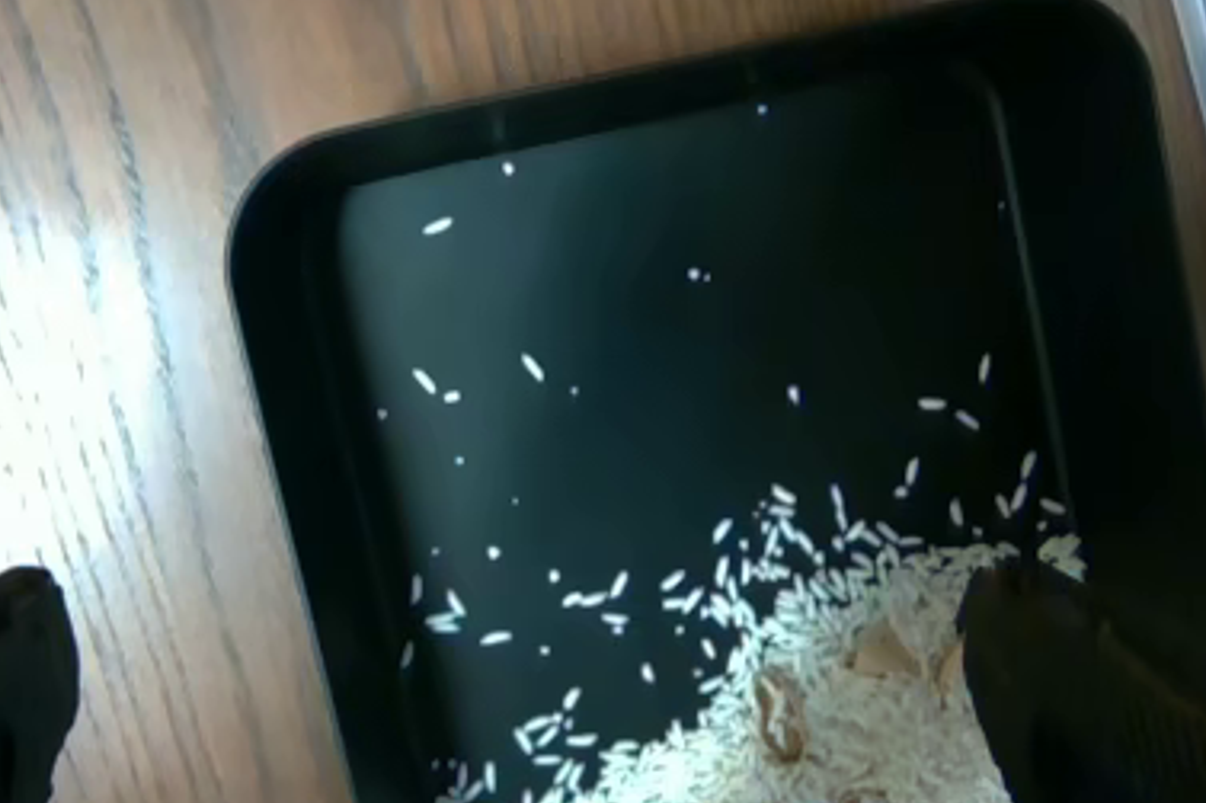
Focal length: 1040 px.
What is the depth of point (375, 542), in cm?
23.9
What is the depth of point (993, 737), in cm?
9.0
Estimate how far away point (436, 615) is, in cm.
24.1
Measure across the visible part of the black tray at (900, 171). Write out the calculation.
Physical size ~ 19.0 cm
Edge pixels: (278, 486), (1187, 317)
Size in pixels = sqrt((1187 - 278)**2 + (486 - 317)**2) = 925 px
